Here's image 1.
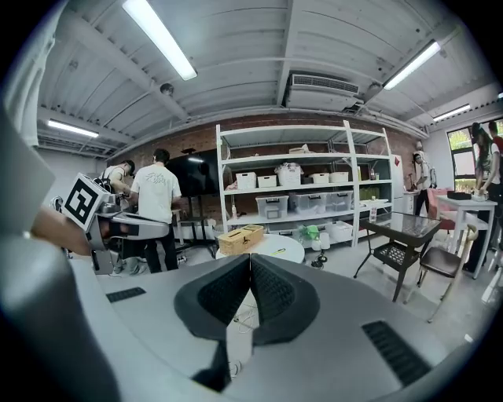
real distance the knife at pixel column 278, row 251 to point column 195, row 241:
2.00m.
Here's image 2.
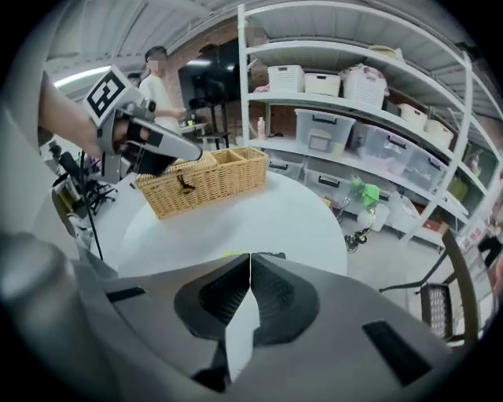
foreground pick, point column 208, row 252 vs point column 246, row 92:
Point column 208, row 252.
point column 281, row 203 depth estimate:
0.29m.
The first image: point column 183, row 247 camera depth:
1.92m.
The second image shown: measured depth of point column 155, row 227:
0.22m.
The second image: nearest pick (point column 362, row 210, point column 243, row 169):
Point column 243, row 169.
